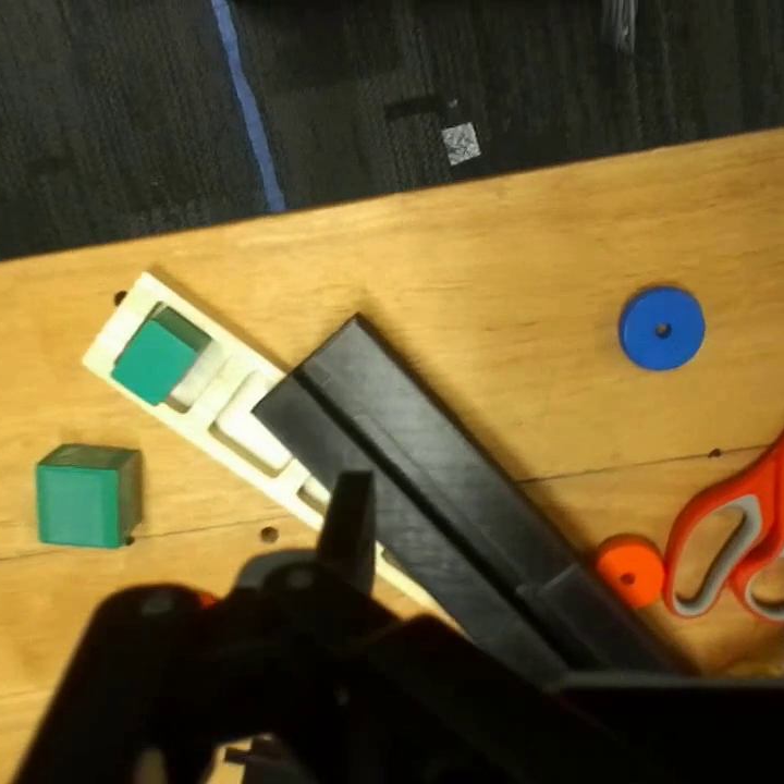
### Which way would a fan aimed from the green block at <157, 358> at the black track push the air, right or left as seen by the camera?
right

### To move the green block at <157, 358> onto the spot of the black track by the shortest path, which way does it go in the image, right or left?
right

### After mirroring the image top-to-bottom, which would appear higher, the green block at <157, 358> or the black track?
the black track

